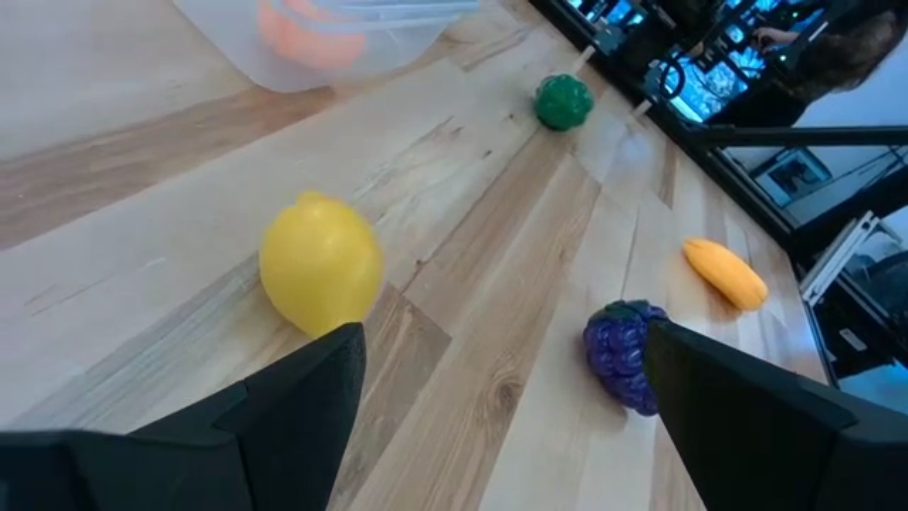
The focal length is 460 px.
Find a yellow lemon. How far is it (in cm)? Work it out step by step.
Location: (319, 254)
Endpoints: (270, 226), (372, 303)
Span in pixels = √((372 − 270)² + (303 − 226)²) = 128 px
True span ≈ 4.4 cm
Distance from the camera = focal length × true span / span in pixels = 460 × 4.4 / 128 = 15.8 cm
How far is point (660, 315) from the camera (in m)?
0.248
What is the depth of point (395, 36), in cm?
25.3
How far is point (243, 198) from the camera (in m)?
0.195
